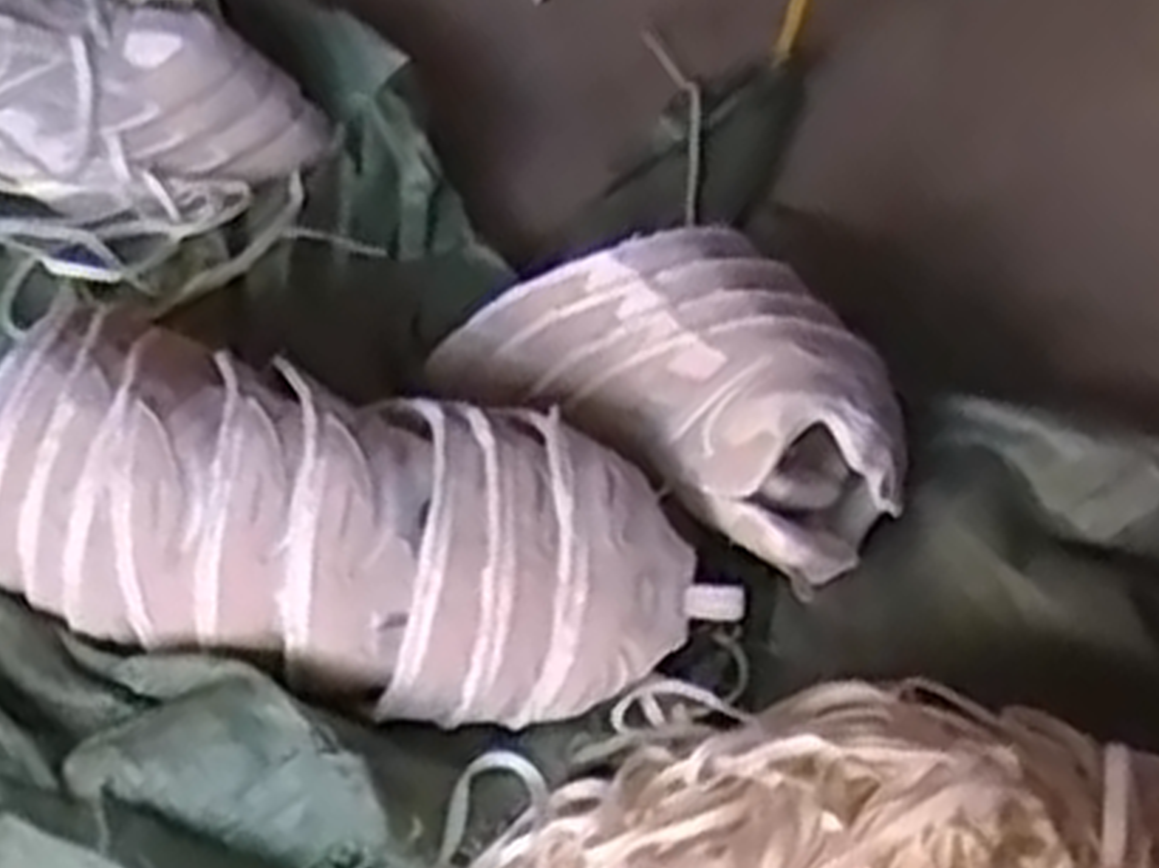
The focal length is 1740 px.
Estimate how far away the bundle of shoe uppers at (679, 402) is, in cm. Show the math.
Edge pixels: (496, 298), (902, 512)
True size ≈ 26.3 cm
Size in pixels = sqrt((902 - 496)^2 + (512 - 298)^2) = 459 px
Distance = focal length * true size / size in pixels = 1740 * 26.3 / 459 = 99.7 cm
